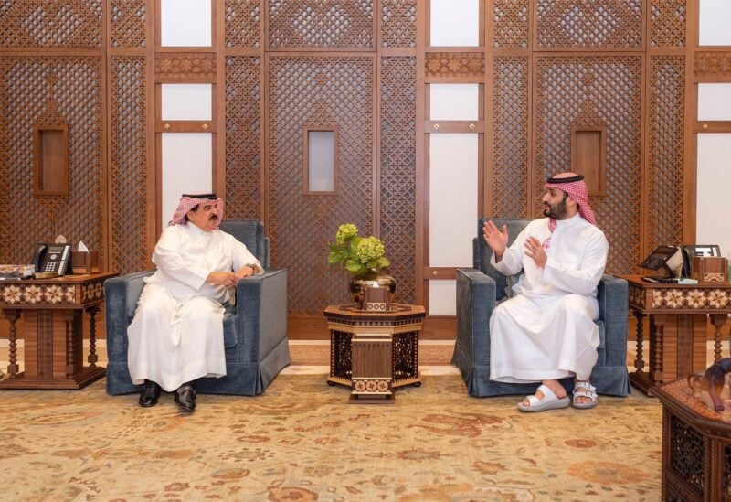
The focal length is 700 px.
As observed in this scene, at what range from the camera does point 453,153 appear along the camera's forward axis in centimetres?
569

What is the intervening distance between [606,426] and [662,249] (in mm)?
1374

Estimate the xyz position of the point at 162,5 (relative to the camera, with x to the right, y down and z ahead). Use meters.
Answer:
(-1.65, -2.00, 5.70)

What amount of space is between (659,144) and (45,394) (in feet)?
15.6

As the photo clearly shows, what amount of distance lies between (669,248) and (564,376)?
3.60 ft

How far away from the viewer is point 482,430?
3213mm

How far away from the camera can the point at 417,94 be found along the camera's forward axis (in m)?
5.63

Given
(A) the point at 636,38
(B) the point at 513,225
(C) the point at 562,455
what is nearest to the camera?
(C) the point at 562,455

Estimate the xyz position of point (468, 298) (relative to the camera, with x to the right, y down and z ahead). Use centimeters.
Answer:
(59, 27, 405)

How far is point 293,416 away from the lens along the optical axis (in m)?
3.45

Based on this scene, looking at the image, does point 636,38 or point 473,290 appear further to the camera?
point 636,38

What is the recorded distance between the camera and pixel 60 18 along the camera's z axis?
5.71 m

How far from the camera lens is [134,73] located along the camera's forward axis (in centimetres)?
571

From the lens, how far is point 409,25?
5.64m

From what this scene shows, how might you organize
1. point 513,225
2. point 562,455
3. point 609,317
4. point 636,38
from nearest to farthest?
1. point 562,455
2. point 609,317
3. point 513,225
4. point 636,38

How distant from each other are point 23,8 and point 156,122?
1.43 m

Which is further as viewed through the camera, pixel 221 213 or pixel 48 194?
pixel 48 194

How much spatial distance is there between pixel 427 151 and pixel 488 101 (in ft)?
2.06

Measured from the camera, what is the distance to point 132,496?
2.42 m

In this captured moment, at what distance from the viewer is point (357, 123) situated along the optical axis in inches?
224

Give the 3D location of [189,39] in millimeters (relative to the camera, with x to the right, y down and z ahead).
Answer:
(-1432, -1718, 5699)

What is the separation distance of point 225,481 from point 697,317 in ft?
9.29

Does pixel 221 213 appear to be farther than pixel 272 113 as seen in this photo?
No
